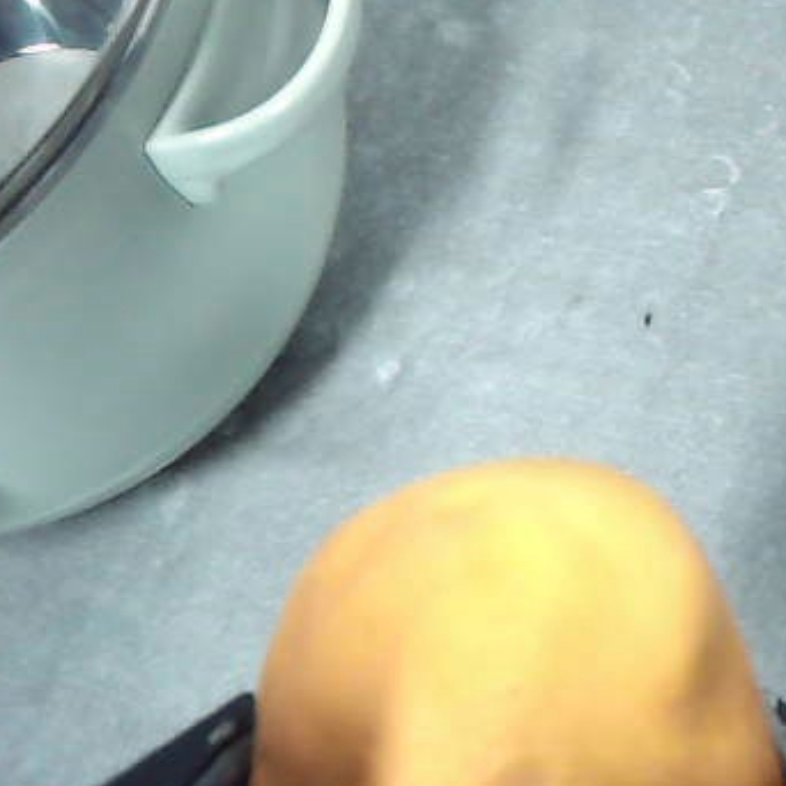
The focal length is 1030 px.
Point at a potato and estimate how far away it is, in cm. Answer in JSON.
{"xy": [511, 665], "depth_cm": 9.1}
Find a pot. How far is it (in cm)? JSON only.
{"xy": [99, 318], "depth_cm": 25.1}
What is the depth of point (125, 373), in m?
0.27
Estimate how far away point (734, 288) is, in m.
0.33
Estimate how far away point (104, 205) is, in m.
0.23
